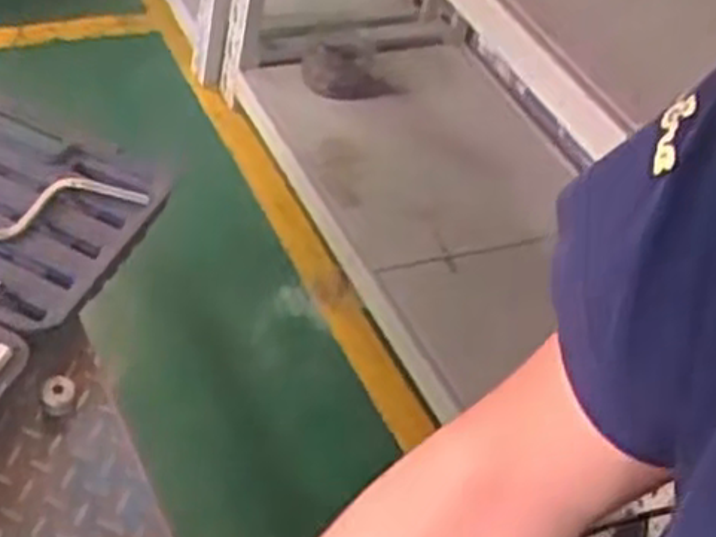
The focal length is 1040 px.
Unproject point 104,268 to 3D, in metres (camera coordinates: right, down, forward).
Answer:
(-0.265, -0.001, 1.067)

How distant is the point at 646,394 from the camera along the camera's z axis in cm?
37.5

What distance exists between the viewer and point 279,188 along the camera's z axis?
238.1 centimetres

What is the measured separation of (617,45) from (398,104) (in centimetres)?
84.3

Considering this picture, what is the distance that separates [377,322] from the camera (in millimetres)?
2131

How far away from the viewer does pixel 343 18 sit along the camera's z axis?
2679mm

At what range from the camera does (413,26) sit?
269.0 cm

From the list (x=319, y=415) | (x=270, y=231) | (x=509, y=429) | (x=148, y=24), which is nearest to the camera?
(x=509, y=429)

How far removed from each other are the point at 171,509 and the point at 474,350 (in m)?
0.688

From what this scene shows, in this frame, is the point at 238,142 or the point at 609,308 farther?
the point at 238,142

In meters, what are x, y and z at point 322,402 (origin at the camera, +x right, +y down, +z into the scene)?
(-0.070, 0.259, 2.003)

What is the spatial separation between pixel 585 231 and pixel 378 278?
1.662 metres

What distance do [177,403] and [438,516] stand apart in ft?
5.083

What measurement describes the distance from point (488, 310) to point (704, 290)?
1.813 metres

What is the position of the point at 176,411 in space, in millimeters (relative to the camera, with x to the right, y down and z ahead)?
(-349, 275, 1962)

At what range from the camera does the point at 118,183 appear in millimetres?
1153

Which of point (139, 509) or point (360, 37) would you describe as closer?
point (139, 509)

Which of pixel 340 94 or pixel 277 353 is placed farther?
pixel 340 94

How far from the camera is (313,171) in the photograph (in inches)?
88.31

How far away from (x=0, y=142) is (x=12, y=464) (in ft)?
1.404

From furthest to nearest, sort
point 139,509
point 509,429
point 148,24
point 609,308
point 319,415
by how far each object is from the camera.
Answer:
point 148,24, point 319,415, point 139,509, point 509,429, point 609,308

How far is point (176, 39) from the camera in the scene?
2.631 meters

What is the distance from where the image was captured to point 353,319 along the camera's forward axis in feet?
6.949
